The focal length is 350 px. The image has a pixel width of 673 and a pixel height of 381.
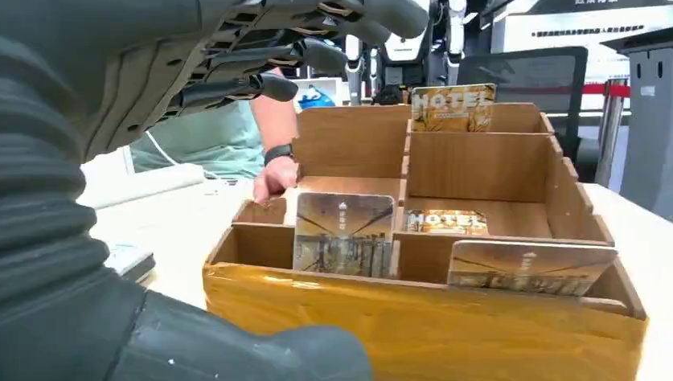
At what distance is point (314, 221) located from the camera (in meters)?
0.20

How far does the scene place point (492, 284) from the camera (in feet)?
0.51

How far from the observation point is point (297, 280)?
0.18 meters

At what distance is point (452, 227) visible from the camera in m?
0.25

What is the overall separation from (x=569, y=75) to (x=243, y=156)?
1.12 meters

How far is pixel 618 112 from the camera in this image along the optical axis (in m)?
1.43

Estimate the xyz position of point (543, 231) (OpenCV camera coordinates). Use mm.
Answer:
(147, 29, 240)

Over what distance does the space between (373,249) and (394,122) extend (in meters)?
0.14

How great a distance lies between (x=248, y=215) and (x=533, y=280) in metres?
0.17

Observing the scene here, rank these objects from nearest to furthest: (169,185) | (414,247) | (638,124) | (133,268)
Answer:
(414,247)
(133,268)
(169,185)
(638,124)

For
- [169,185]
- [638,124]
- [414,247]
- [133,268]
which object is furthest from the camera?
[638,124]

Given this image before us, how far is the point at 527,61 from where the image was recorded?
126.3 centimetres

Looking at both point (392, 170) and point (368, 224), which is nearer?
point (368, 224)

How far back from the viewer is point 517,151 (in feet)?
0.85

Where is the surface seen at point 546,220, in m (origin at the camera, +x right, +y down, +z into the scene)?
(0.153, 0.022, 0.248)

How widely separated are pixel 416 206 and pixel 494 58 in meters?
1.33

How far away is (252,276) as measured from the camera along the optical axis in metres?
0.18

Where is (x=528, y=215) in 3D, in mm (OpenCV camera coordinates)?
(144, 18, 254)

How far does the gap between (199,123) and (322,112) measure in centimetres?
65.0

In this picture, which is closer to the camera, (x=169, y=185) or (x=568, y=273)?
(x=568, y=273)

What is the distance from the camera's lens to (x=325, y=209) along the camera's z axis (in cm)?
20.0

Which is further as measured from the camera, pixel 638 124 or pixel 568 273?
pixel 638 124

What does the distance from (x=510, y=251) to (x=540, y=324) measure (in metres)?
0.05
